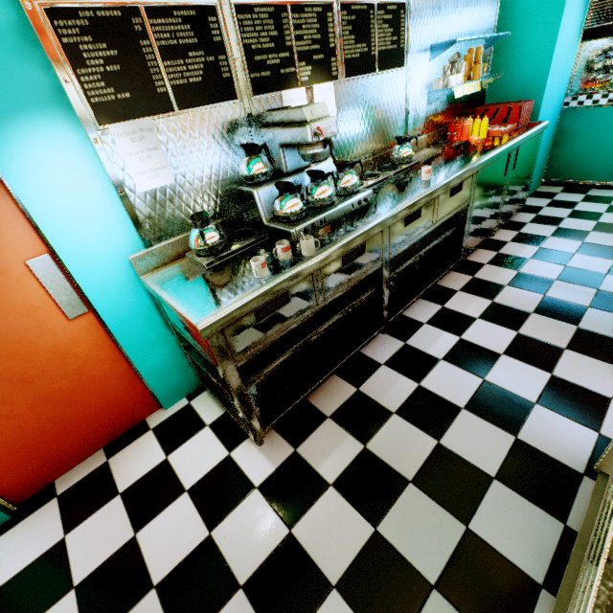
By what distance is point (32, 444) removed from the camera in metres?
2.02

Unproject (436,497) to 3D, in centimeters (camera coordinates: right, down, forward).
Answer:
(73, 108, 173)

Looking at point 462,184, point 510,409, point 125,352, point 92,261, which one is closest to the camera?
point 92,261

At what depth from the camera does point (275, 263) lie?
1.86 m

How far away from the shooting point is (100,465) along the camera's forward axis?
2246mm

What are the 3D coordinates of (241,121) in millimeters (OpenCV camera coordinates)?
(-454, -1300, 2150)

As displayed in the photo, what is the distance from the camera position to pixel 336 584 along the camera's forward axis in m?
1.50

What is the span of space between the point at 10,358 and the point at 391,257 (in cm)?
260

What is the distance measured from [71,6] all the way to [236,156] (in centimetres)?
103

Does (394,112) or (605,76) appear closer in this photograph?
(394,112)

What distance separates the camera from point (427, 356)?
258cm

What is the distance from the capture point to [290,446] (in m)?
2.12

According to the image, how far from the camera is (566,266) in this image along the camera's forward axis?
3.27 meters

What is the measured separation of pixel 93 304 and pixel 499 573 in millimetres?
2635

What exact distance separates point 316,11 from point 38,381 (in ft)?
10.4

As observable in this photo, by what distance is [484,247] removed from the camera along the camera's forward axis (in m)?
3.87

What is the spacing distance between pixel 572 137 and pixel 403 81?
3.42 m

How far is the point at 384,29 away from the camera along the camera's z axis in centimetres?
272

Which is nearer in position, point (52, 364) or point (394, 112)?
point (52, 364)

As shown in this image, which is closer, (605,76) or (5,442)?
(5,442)

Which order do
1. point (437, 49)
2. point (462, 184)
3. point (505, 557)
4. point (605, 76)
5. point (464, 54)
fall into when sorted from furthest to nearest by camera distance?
point (605, 76)
point (464, 54)
point (437, 49)
point (462, 184)
point (505, 557)

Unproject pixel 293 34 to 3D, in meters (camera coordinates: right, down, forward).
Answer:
(-0.09, -1.94, 2.18)

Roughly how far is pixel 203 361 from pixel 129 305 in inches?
24.6
